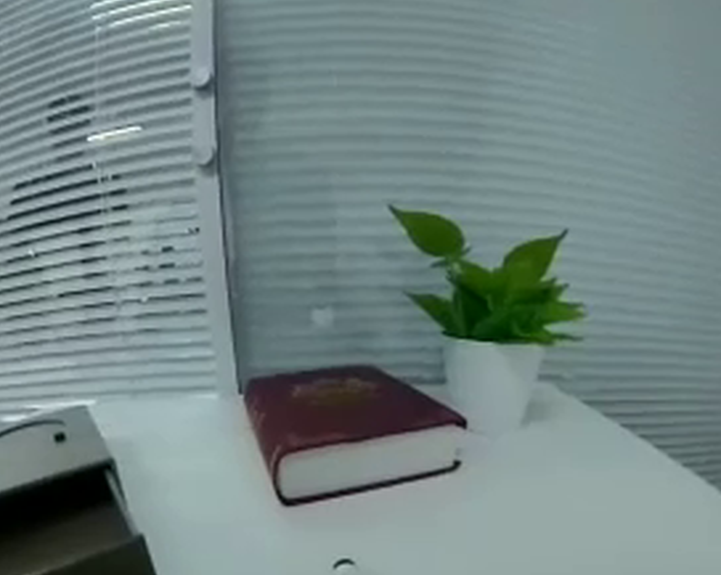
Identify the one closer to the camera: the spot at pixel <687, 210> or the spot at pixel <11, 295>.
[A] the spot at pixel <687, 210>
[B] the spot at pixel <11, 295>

[B] the spot at pixel <11, 295>

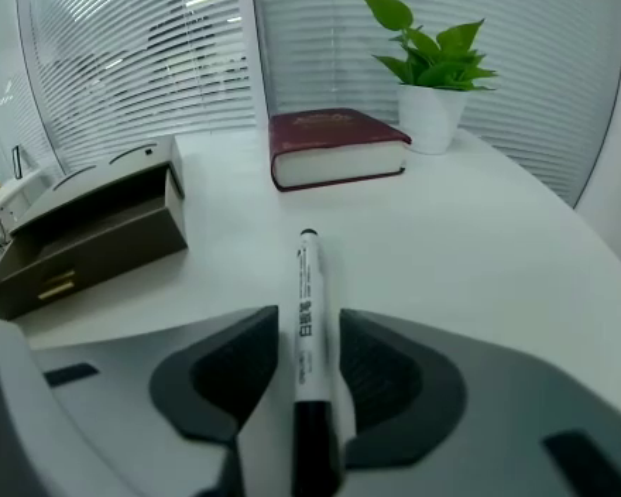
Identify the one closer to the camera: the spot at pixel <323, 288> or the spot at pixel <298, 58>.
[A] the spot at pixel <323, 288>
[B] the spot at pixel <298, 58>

[A] the spot at pixel <323, 288>

